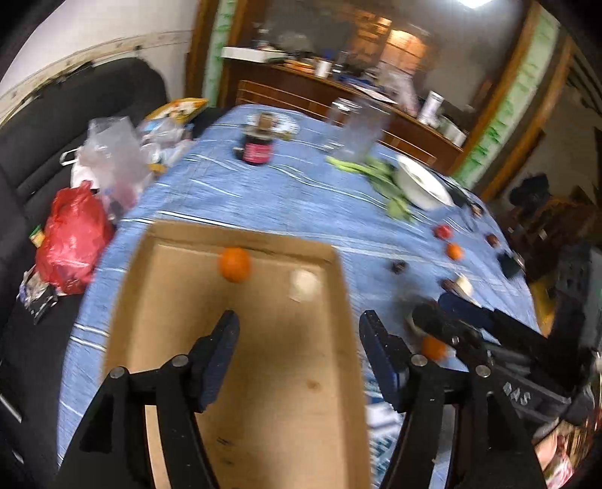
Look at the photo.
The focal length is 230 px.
What distance is the box seen at (324, 376) from the camera at? No need to be exact. Reply in plain English.
Depth: 8 inches.
Estimate depth: the spot at pixel (272, 367). No need to be exact. Reply in plain English.
The spot at pixel (272, 367) sits about 7 inches away.
Which would the camera see as farther away: the spot at pixel (342, 320) or the spot at pixel (392, 233)? Reply in plain English.
The spot at pixel (392, 233) sits farther back.
Compute the depth of the spot at pixel (441, 220) in camera coordinates. No need to be exact. Reply in plain English.
17 inches from the camera.
Could you figure out which of the spot at pixel (336, 356) and the spot at pixel (398, 226) is farther away? Reply in plain English.
I think the spot at pixel (398, 226).
Let me know the depth of the spot at pixel (405, 231). No need to be exact. Reply in plain English.
The spot at pixel (405, 231) sits about 14 inches away.
So how far is the box seen at (324, 376) from the spot at pixel (272, 367)? No need to be exact. Reply in plain English.
2 inches
